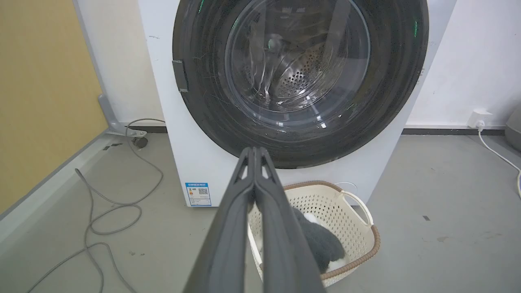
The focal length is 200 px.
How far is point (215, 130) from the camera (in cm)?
46.5
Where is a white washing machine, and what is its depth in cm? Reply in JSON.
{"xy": [290, 75], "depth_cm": 47.9}
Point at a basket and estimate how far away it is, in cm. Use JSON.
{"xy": [315, 196], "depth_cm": 61.6}
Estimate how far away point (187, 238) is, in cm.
60.9
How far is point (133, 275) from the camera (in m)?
0.518
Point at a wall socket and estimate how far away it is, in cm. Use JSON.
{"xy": [480, 114], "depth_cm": 104.6}
